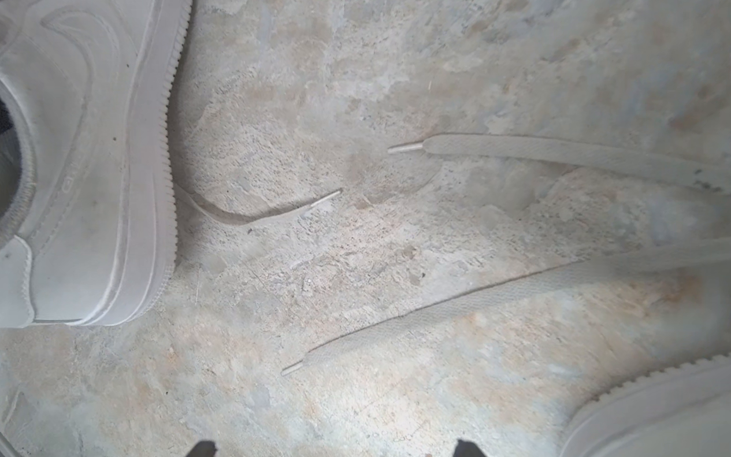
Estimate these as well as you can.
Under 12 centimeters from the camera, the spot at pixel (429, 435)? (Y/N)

N

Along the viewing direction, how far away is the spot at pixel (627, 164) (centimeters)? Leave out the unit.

16.1

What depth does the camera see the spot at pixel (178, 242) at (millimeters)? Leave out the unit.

264

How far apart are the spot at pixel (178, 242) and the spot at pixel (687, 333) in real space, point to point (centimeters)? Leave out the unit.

27.5

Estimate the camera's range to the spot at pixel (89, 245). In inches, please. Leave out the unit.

8.2

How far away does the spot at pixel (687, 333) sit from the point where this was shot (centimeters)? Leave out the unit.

15.4

